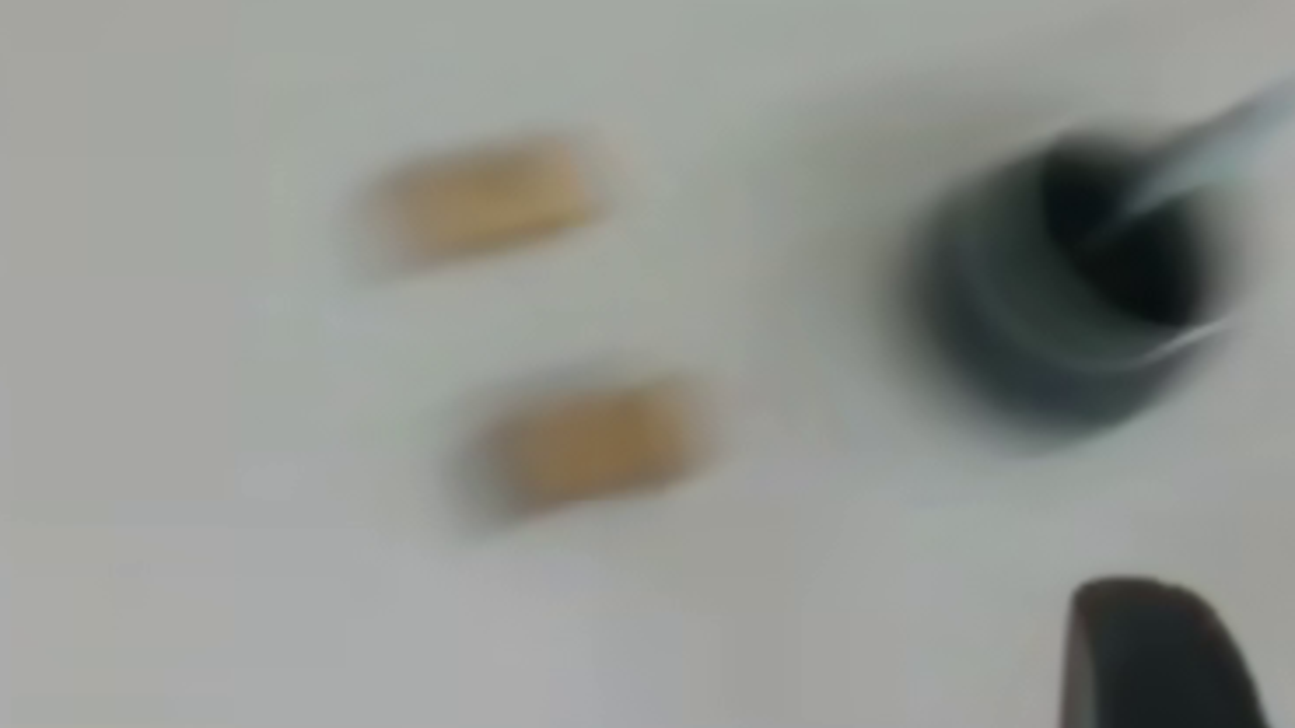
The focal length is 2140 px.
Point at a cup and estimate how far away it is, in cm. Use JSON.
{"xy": [1069, 299], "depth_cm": 63.8}
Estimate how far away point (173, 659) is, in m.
0.62
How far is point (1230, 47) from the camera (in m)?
0.76
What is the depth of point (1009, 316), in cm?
64.6
